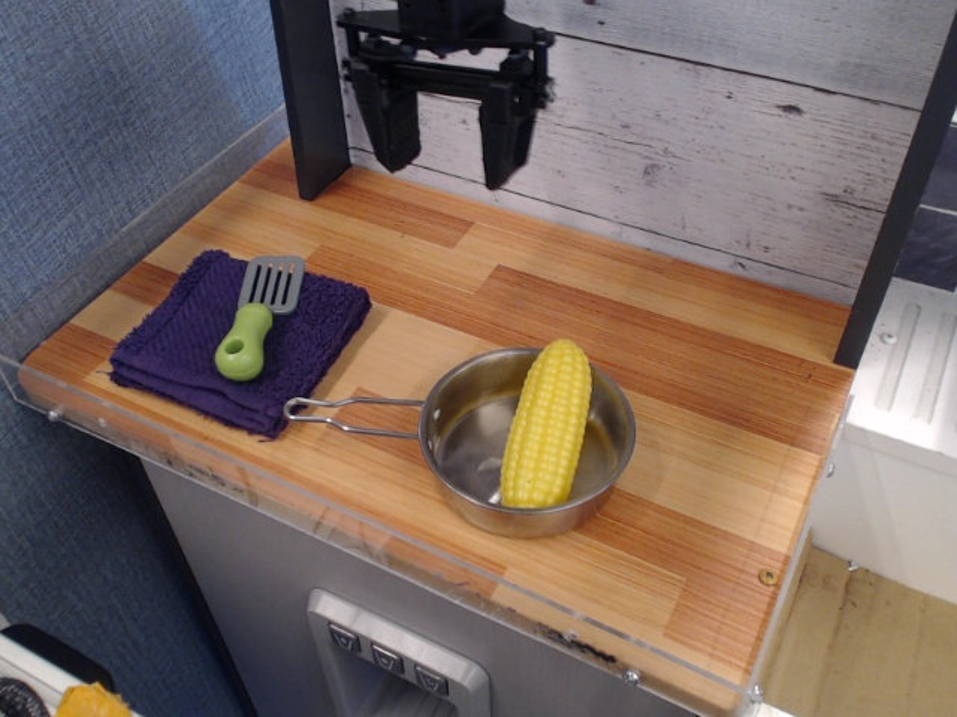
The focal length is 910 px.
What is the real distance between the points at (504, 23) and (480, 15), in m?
0.011
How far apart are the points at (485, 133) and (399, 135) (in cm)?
5.6
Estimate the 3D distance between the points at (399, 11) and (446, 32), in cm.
2.2
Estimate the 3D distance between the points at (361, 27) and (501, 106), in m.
0.073
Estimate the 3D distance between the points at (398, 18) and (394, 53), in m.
0.036
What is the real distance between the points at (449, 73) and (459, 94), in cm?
1.0
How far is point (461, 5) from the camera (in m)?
0.369
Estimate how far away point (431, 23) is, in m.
0.372
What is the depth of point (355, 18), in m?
0.399
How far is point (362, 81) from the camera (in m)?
0.401
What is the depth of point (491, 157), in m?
0.395
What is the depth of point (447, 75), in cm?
39.0
